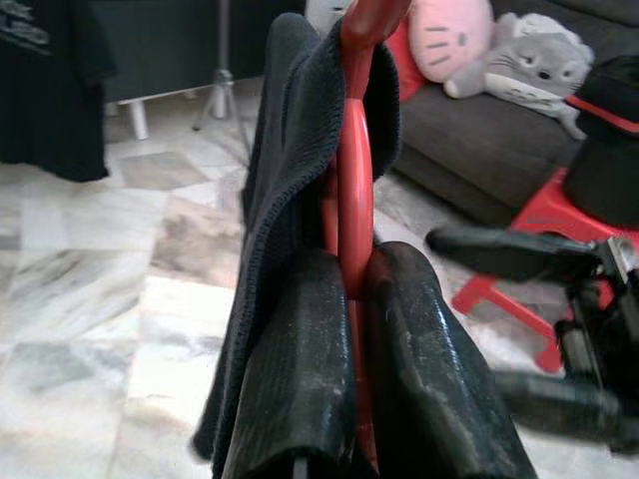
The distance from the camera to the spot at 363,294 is 86 mm.
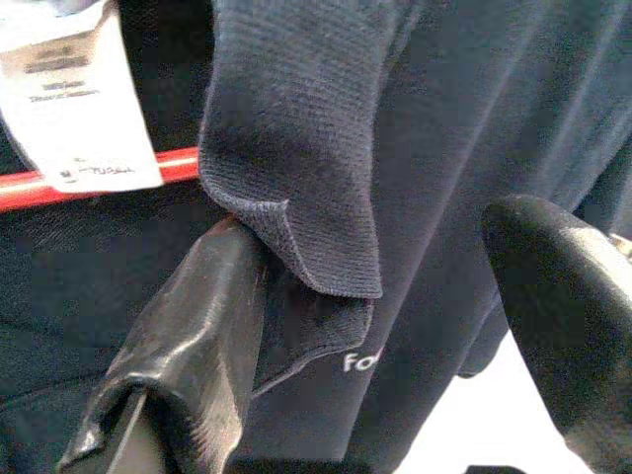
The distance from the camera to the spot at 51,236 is 106 mm.
